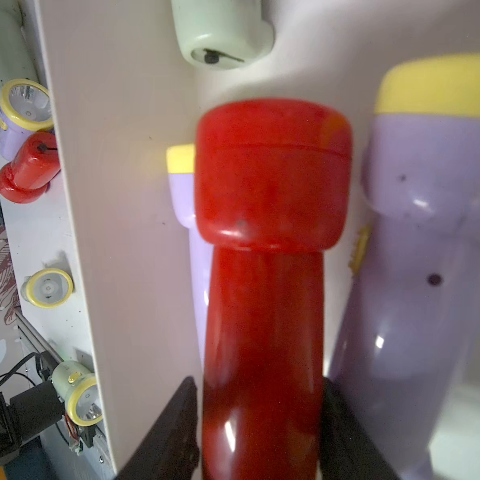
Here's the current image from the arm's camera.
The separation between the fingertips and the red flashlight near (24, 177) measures 33.7 cm.
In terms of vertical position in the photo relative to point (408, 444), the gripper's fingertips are further up.
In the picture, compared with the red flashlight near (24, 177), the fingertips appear lower.
